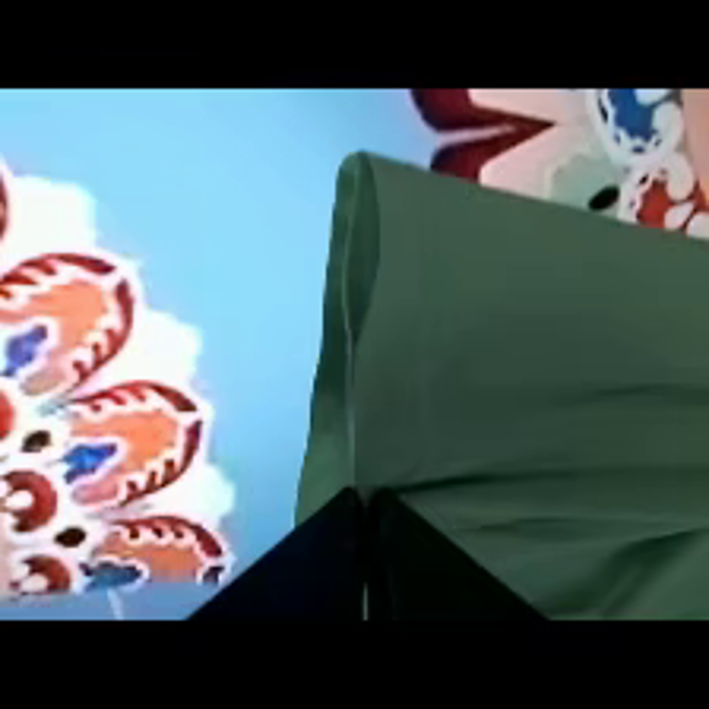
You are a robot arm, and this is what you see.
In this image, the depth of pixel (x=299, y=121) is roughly 9.9 inches.
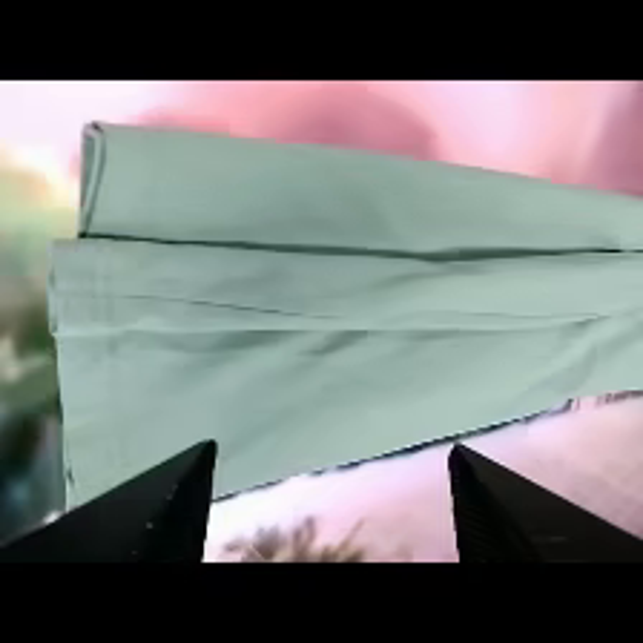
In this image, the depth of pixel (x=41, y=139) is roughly 11.2 inches.
